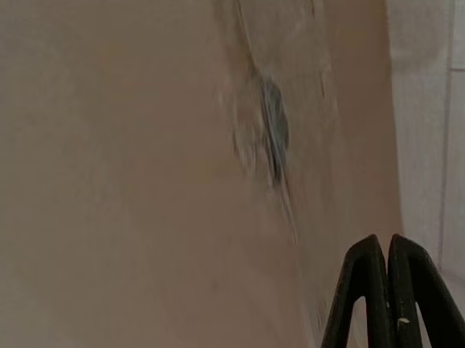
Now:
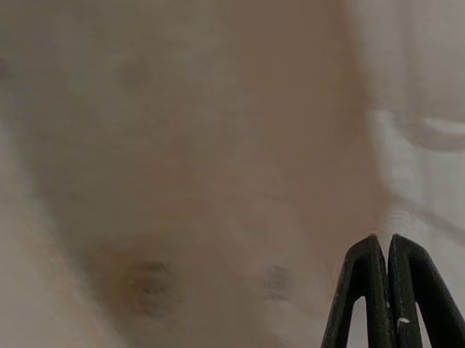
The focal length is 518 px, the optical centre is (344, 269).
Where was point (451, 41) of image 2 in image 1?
out of view
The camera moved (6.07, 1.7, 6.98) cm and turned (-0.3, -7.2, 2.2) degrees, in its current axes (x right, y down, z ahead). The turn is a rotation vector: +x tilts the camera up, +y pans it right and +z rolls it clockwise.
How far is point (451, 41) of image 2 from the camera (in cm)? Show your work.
Match in image 1: out of view, so can't triangulate
Depth by eye ≈ 18.5 cm
